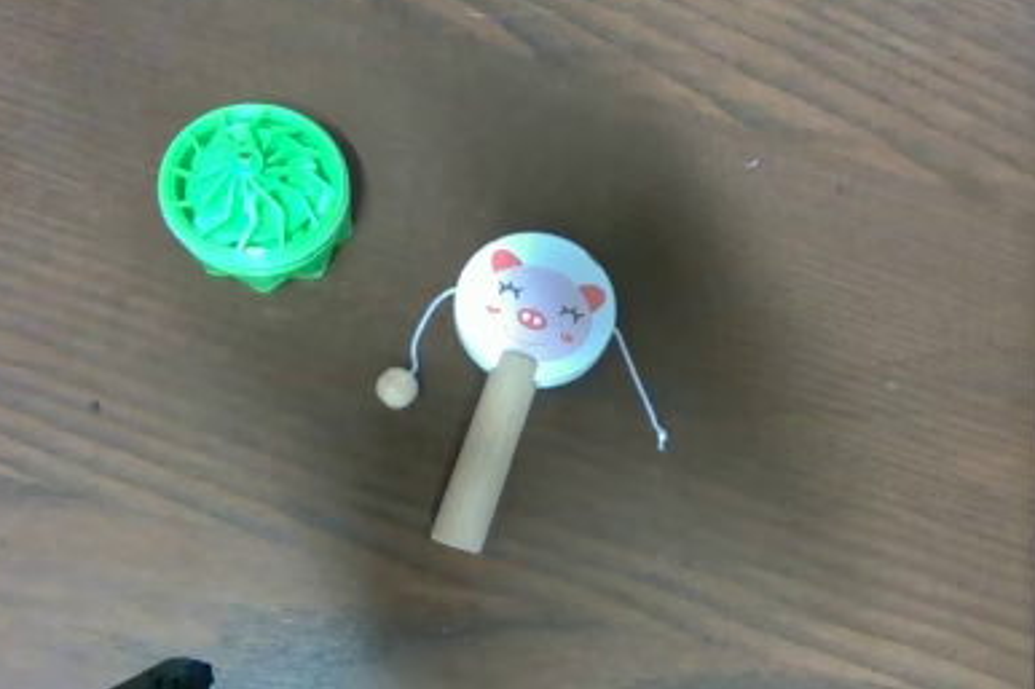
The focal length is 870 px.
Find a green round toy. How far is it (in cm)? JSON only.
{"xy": [253, 183], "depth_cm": 24.4}
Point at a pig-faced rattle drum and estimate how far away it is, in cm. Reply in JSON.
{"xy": [534, 293], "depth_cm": 27.0}
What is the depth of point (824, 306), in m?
0.301
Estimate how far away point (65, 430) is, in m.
0.243
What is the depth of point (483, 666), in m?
0.249
